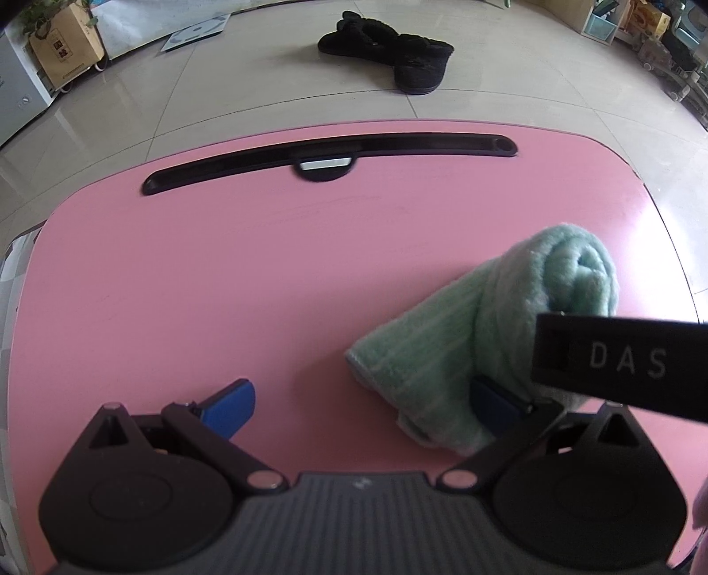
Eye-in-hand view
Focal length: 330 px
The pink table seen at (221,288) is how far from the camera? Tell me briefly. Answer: Close to 0.176 m.
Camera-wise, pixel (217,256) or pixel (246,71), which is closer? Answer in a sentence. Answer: That's pixel (217,256).
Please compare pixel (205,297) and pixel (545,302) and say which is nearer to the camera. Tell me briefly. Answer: Going with pixel (545,302).
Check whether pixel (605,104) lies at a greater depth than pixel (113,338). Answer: yes
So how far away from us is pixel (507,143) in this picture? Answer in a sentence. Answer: The camera is 0.215 m from pixel (507,143).
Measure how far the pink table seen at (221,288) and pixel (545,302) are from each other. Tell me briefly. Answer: 0.163 m
